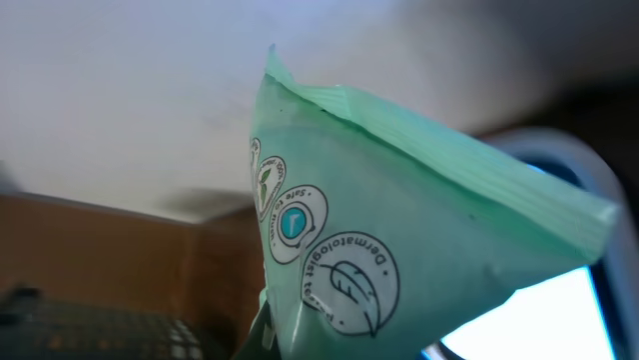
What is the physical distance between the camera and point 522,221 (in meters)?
0.07

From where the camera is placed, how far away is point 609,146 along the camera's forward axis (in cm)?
16.8

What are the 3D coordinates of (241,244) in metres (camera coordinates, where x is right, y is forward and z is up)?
(-0.126, 0.541, -0.110)

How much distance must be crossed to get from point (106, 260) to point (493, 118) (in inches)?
31.55

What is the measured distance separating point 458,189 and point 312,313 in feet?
0.14

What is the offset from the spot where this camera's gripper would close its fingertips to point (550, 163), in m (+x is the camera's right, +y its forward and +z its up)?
(0.086, 0.023, 0.040)

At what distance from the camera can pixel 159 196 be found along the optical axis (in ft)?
1.90

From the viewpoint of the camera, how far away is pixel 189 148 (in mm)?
331

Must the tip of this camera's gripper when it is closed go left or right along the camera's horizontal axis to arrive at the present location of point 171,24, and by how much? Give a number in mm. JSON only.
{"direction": "left", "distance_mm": 76}

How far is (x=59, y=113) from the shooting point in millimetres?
296

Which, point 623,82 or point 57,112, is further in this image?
point 57,112

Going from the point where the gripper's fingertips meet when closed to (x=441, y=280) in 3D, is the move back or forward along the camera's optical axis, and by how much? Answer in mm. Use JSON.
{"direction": "back", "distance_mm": 32}

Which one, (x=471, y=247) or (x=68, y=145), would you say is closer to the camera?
(x=471, y=247)

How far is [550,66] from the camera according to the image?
0.544 ft

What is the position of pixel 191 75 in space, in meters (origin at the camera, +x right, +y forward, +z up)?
(-0.081, 0.209, 0.067)

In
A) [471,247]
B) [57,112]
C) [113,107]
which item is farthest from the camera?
[57,112]

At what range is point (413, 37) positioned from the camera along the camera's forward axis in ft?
0.52

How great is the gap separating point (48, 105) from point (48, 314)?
10.22 inches

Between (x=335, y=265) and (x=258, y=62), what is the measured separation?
153 mm

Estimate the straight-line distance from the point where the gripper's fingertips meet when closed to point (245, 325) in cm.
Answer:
40.6

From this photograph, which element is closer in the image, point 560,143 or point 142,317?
point 560,143

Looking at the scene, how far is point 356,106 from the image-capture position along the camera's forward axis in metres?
0.09

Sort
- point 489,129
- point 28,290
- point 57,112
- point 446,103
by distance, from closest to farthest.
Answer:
point 446,103, point 489,129, point 57,112, point 28,290

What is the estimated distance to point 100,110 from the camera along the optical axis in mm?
275

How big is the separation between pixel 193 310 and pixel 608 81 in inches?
27.83

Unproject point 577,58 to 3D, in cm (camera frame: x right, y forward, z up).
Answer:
(12.9, 15.9, 5.9)

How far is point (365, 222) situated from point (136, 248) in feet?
2.70
